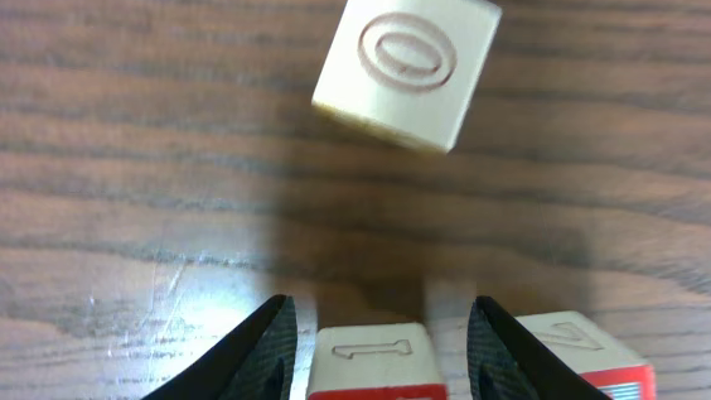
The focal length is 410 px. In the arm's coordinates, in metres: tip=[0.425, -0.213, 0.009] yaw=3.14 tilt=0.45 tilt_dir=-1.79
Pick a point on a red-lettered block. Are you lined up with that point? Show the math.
Red-lettered block: at (595, 355)
Spot straight below the gripper: (369, 294)
Error right in the picture ≈ 0.050 m
Error up in the picture ≈ -0.007 m
Picture right, in the arm's axes = (cos(yaw), sin(yaw)) = (cos(3.14), sin(3.14)) = (-1.000, 0.002)
Picture up, in the arm's axes = (-sin(yaw), cos(yaw)) = (-0.002, -1.000)
Move = error right * picture right + error up * picture up = 0.050 * (-1.000, 0.002) + (-0.007) * (-0.002, -1.000) = (-0.050, 0.007) m
Target = tip + move = (0.425, -0.213) + (-0.050, 0.007) = (0.375, -0.206) m
Length of the move = sqrt((-0.050)^2 + 0.007^2) = 0.050 m
Lined up (within 0.02 m)? 0.050 >= 0.02, so no
